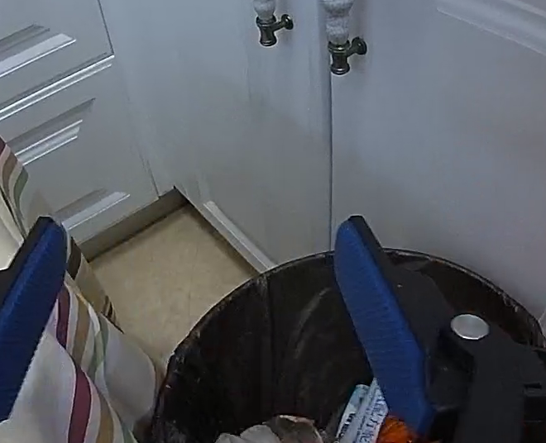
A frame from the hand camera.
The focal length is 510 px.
How far back from the lens is the white printed wrapper located at (352, 442) in centimetres? A rough figure will do. Number only. 36
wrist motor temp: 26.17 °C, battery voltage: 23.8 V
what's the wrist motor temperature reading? the wrist motor temperature is 26.17 °c.
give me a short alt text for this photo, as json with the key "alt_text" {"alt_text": "a robot gripper over a round bin with rubbish in it, next to pale cabinets and a striped cloth"}
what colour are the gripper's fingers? dark blue
Give me the range from the camera to the spot at (223, 442). Answer in centimetres. A rough figure will do. Number only. 38
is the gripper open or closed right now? open
